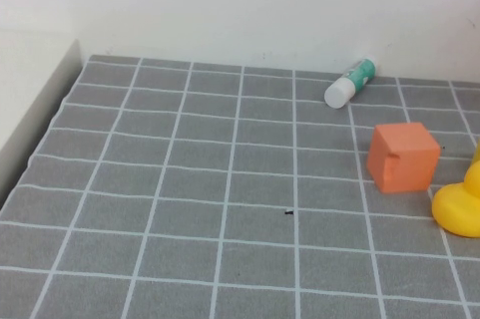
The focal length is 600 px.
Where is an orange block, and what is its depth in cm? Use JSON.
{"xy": [403, 151], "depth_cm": 42.0}
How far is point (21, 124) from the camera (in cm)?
48.3
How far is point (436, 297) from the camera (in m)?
0.365
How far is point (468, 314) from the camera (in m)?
0.355
